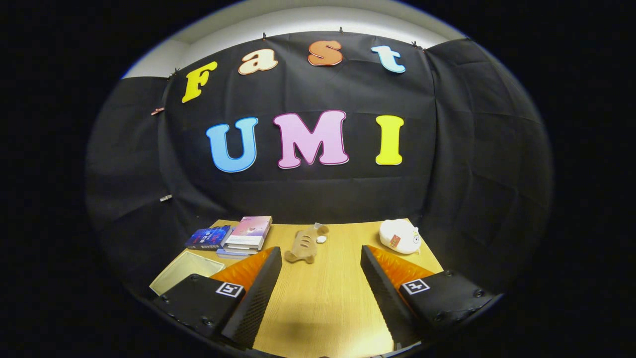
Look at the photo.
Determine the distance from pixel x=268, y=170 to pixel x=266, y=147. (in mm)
139 millimeters
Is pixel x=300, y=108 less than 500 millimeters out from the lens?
No
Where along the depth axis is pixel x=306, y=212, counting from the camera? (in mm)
886 millimeters
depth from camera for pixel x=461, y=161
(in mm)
659 millimeters
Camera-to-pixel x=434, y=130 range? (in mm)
758 millimeters
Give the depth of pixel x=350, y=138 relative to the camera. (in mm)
770 millimeters
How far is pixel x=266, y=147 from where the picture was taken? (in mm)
767 millimeters
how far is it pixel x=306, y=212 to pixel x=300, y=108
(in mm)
629 millimeters
